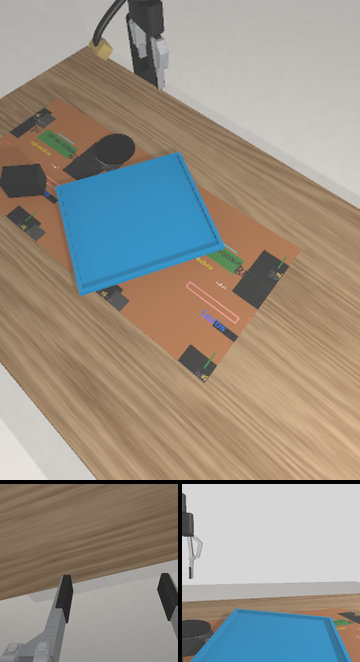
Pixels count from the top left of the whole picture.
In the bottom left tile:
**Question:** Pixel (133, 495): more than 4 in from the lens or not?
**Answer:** Yes

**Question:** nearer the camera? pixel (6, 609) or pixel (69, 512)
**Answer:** Pixel (69, 512)

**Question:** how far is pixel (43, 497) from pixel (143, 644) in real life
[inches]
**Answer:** 85.1 in

